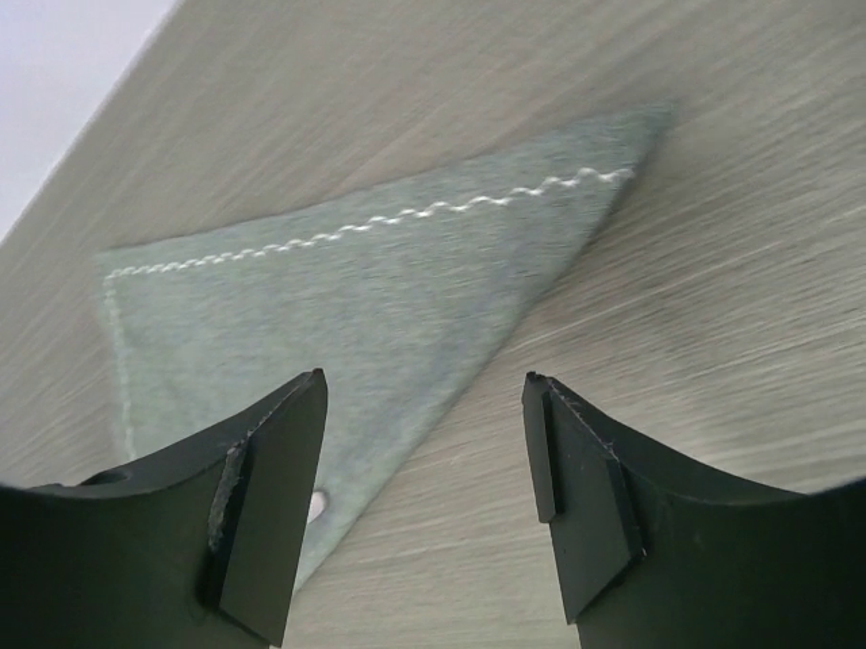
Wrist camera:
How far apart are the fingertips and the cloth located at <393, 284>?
6.1 in
